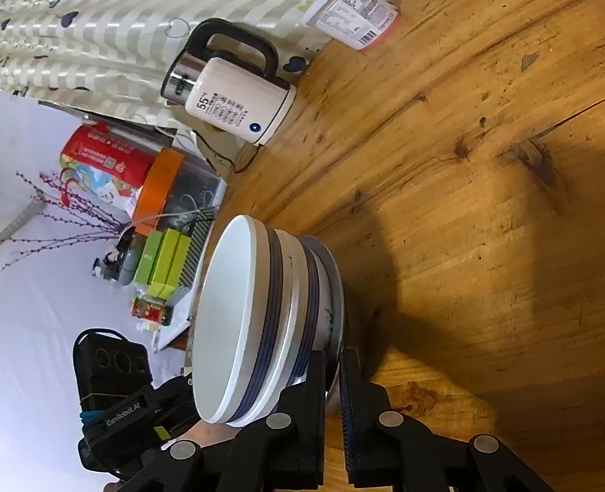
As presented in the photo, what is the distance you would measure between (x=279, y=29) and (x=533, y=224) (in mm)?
589

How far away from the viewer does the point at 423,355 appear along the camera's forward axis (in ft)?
0.415

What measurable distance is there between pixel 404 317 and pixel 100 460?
244mm

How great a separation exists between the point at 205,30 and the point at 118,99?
0.354m

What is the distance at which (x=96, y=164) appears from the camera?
2.410 feet

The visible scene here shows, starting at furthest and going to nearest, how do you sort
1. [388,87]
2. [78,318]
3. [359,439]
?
[78,318]
[388,87]
[359,439]

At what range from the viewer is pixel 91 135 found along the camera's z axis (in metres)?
0.731

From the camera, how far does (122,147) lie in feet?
2.582

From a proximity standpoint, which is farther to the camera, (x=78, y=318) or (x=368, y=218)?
(x=78, y=318)

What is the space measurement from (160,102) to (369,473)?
2.695ft

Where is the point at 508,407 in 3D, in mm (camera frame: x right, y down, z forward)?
(75, 58, 82)

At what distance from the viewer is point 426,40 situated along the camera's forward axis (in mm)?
221

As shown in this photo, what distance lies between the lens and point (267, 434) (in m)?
0.068

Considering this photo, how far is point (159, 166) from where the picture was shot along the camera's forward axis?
31.62 inches

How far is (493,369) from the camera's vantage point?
94 millimetres

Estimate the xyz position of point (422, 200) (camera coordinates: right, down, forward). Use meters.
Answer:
(0.068, -0.027, 0.164)

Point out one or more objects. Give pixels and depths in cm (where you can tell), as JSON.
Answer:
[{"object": "white electric kettle", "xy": [232, 91], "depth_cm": 48.7}, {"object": "yoghurt cup", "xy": [357, 11]}]

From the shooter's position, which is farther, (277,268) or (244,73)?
(244,73)
